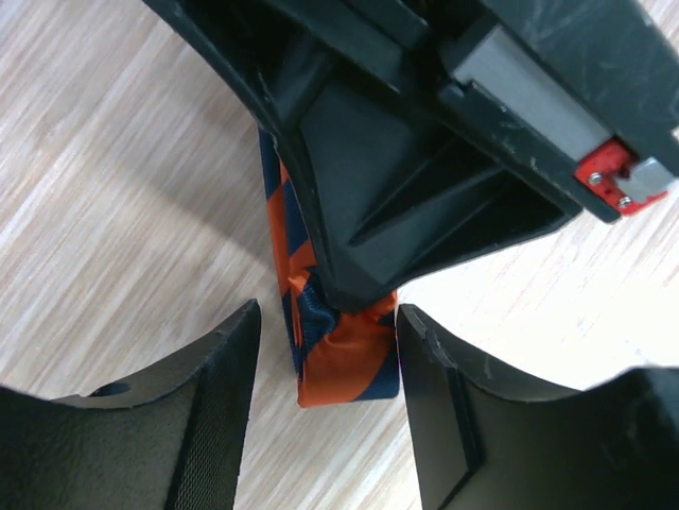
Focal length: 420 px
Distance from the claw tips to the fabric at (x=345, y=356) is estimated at 2 cm.
